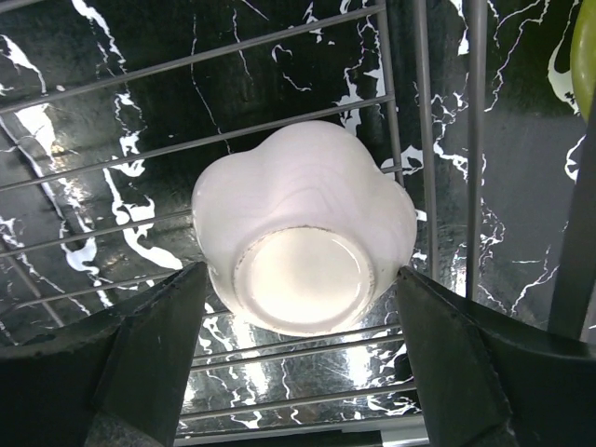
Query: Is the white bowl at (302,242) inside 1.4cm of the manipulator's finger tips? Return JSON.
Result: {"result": false}
